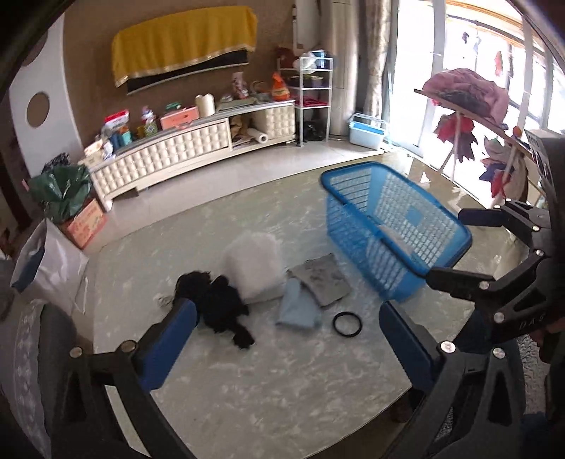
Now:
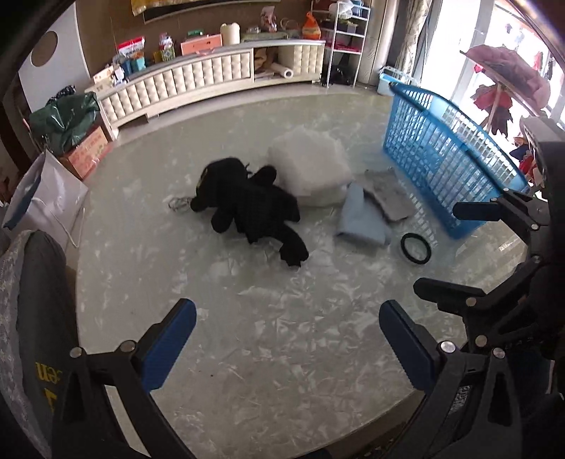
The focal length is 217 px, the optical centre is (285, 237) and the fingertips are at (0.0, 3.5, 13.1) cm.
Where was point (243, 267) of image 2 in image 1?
[212, 349]
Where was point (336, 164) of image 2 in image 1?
[273, 268]
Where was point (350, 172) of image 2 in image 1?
[282, 275]
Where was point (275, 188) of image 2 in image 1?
[230, 289]
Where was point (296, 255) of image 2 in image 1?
[245, 342]
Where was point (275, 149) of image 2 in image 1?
[229, 255]
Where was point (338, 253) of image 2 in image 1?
[279, 336]
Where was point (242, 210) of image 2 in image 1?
[205, 311]
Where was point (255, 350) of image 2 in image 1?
[221, 404]
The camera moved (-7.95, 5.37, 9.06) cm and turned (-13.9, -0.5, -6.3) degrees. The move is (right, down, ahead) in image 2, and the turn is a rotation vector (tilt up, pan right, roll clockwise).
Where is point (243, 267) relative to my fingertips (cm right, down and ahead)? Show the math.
Match in image 1: (212, 349)
Lens distortion: too large to triangulate
Depth ≈ 22.9 cm
Right of the camera ≈ -4.6 cm
Down from the camera ≈ 3.3 cm
Offset = (right, down, depth) - fingertips = (-4.6, 3.3, 22.9) - (0.0, 3.5, 13.1) = (-4.6, -0.2, 9.8) cm
Between the fingers? no
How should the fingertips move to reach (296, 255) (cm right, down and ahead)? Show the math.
Match in image 1: (245, 342)
Lens distortion: too large to triangulate
Depth ≈ 22.4 cm
Right of the camera = (x - centre x) * depth / focal length = (296 - 285) * 22.4 / 217 = 1.1 cm
Down from the camera = (y - centre y) * depth / focal length = (255 - 237) * 22.4 / 217 = 1.9 cm
Offset = (right, down, depth) - fingertips = (1.1, 1.9, 22.4) - (0.0, 3.5, 13.1) = (1.1, -1.6, 9.3) cm
Between the fingers? no
